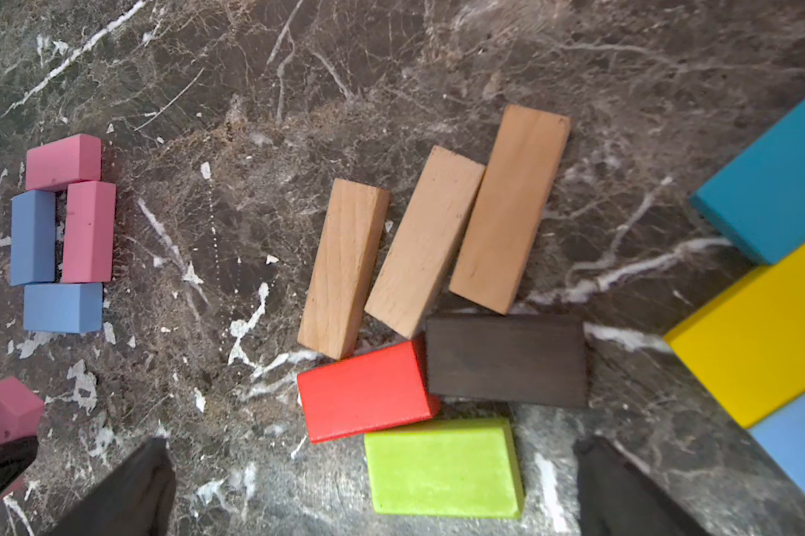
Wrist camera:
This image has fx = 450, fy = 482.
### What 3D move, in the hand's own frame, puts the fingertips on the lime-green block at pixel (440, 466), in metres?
right 0.026 metres; down 0.077 metres; forward 0.054 metres

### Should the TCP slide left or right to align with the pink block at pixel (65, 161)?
left

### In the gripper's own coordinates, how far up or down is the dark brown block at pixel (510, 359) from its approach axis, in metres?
down 0.036 metres

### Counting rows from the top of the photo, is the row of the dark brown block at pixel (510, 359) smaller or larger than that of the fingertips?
smaller

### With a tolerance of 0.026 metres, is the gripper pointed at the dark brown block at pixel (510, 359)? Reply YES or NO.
NO

